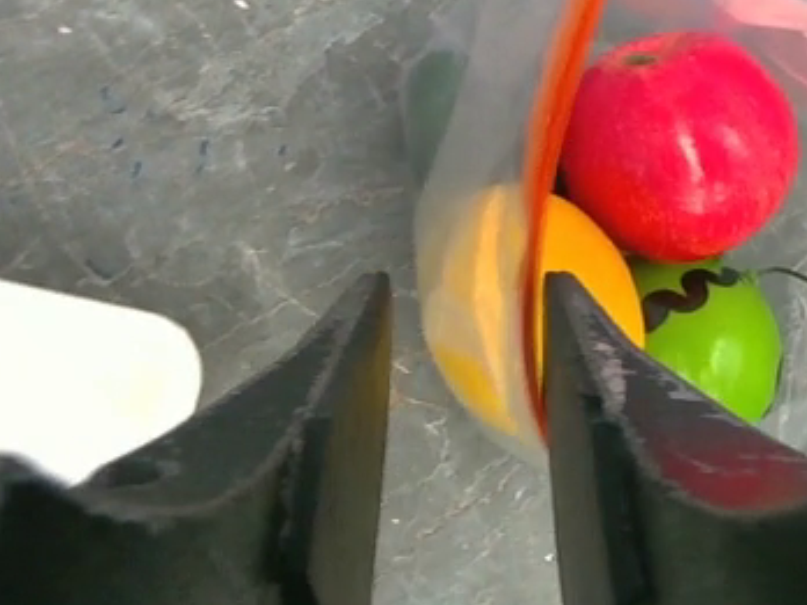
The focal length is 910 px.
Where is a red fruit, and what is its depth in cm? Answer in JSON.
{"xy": [682, 130], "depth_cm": 28.8}
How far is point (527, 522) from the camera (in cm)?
35.9
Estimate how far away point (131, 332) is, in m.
0.273
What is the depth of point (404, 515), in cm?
35.2
